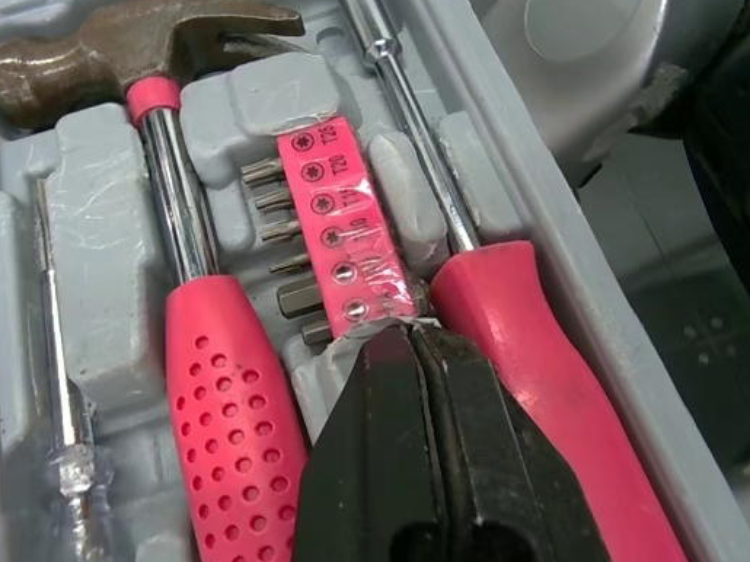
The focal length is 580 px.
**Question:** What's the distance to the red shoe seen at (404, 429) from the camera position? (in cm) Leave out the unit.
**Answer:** red shoe not found

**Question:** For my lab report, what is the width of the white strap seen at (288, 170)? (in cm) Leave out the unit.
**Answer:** white strap not found

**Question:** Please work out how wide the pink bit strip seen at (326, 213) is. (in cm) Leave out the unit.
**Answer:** 1.5

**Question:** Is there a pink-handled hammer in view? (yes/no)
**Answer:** yes

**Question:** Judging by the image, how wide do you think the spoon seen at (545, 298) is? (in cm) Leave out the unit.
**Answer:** no spoon in view

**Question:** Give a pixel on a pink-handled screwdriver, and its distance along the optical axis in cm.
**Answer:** (536, 386), 9.1 cm

